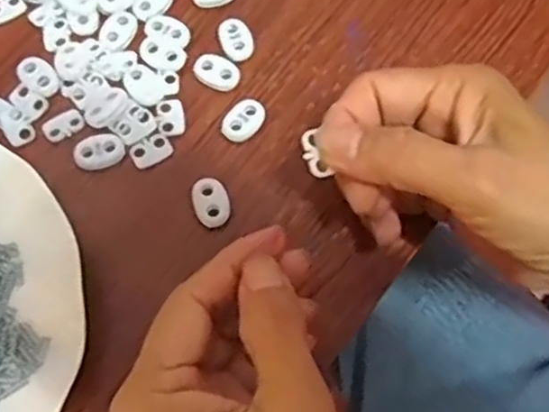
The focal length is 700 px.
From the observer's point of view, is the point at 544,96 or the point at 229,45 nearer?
the point at 229,45

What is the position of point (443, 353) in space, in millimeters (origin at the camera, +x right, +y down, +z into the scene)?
(98, 86, 407)

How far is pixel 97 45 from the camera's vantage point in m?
0.34

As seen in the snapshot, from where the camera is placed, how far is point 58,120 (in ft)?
1.06

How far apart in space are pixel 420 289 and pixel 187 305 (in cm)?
20.5

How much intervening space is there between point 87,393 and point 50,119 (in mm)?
127

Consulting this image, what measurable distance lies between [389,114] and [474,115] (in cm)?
3.5

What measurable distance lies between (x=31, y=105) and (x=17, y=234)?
69mm

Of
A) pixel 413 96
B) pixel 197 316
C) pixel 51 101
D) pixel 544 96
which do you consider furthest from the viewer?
pixel 544 96

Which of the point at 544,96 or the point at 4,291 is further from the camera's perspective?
the point at 544,96

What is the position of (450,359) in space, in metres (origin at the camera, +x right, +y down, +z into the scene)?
(0.102, 0.089, 0.406)

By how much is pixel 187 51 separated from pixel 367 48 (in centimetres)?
9.0

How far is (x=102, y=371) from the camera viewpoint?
11.23 inches

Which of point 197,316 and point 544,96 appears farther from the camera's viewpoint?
point 544,96

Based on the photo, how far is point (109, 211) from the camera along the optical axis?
12.18 inches

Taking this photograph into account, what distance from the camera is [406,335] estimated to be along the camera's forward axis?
16.40 inches

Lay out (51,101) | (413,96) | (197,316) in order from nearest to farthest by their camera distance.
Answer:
(197,316) < (413,96) < (51,101)

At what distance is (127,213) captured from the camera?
310 mm

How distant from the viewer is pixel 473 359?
40.2cm

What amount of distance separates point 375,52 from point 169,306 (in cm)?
17.5

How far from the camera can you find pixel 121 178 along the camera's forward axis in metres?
0.32

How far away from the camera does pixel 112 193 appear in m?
0.31

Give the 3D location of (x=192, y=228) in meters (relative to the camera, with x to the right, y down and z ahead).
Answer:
(-0.037, 0.010, 0.310)
